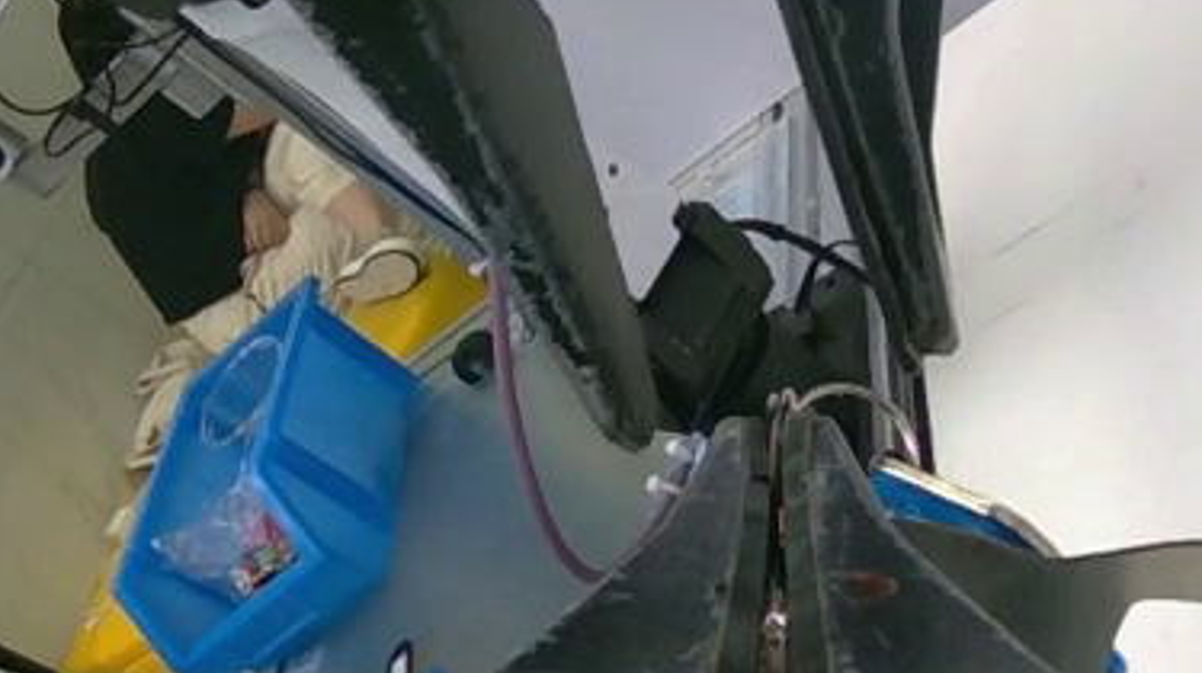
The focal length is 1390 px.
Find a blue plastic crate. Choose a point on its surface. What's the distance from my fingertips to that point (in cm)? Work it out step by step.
Where the fingertips would meet: at (781, 443), depth ≈ 14.9 cm
Blue plastic crate: at (296, 418), depth ≈ 90.6 cm
Forward = object depth − fingertip depth = 90.6 − 14.9 = 75.7 cm
Right of the fingertips ≈ -32.5 cm
Down from the fingertips ≈ 7.4 cm
Straight-line distance = √(forward² + right² + down²) = √(75.7² + (-32.5)² + 7.4²) = 82.7 cm
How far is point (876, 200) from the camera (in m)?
0.159
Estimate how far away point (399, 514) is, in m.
0.928
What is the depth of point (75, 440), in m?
2.807
